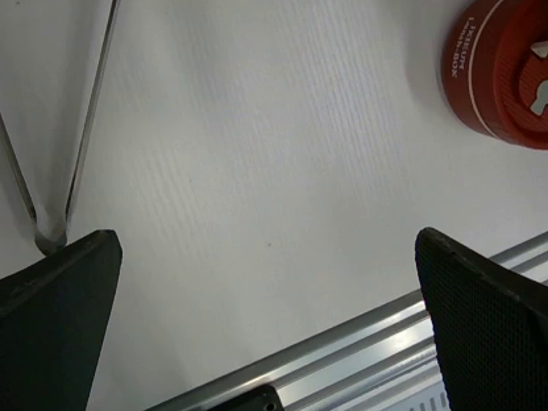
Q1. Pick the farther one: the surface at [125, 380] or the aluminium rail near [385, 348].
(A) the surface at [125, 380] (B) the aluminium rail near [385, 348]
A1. (B)

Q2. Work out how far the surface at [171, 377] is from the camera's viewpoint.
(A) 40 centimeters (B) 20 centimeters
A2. (A)

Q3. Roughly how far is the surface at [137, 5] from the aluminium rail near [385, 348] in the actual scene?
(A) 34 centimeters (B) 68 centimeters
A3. (A)

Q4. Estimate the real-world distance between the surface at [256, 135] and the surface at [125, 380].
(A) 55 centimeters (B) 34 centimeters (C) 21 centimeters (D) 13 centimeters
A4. (C)

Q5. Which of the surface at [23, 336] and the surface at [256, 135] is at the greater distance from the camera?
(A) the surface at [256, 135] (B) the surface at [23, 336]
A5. (A)

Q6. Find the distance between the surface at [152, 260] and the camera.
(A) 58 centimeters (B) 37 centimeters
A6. (B)

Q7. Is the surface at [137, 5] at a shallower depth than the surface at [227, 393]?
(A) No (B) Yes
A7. (B)

